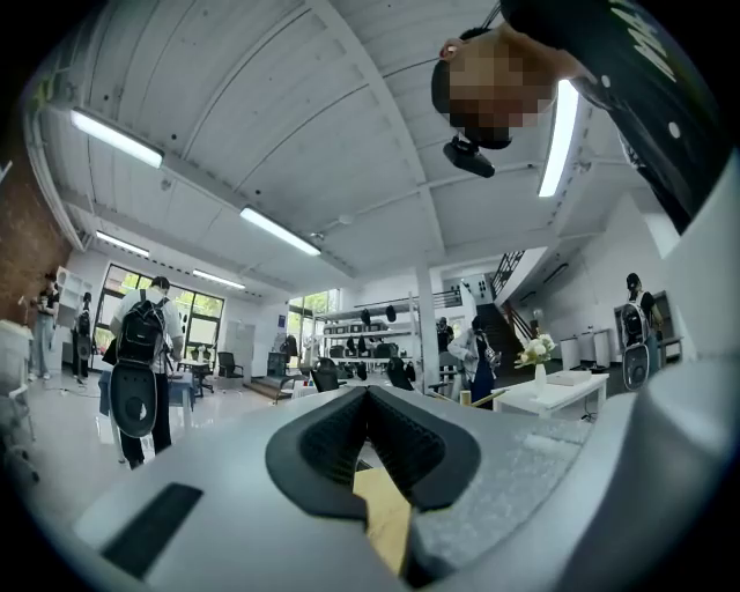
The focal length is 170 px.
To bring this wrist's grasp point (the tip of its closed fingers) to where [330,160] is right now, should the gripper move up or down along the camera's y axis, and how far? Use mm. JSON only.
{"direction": "up", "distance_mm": 1429}

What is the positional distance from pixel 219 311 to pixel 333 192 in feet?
15.77

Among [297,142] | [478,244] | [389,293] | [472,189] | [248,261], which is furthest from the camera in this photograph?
[389,293]

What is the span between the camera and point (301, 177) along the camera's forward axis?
1.62 metres

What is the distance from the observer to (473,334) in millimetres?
1849

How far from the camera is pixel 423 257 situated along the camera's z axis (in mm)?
3125

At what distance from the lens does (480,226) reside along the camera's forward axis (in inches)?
91.24

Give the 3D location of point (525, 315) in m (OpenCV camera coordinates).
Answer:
(5.719, 0.623, 5.114)

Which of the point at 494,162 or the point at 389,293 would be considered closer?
the point at 494,162

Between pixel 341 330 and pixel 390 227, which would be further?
pixel 341 330

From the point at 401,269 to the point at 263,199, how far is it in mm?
2557

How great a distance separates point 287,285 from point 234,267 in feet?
4.75

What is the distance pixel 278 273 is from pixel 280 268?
0.29 meters

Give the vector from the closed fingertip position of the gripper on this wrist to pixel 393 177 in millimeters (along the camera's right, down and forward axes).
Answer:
(263, -1361, 1556)

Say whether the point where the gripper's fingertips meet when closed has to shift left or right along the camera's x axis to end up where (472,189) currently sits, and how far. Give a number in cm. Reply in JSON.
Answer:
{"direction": "right", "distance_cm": 122.5}

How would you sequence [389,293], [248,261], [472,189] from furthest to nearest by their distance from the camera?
1. [389,293]
2. [248,261]
3. [472,189]

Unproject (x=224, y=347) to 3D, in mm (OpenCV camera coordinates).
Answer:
(-3886, 1340, 3863)

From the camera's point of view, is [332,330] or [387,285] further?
[387,285]

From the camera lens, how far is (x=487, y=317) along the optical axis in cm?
574.9

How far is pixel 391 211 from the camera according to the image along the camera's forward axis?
2.17m

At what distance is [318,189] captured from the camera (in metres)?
1.79

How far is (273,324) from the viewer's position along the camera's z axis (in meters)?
5.11

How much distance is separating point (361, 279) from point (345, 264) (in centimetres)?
47.0

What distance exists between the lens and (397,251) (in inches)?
123.09

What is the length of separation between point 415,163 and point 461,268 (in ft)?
24.37

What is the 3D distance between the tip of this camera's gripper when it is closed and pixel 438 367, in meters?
2.98

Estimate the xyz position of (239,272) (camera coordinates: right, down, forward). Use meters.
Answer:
(-2.834, -0.569, 3.333)
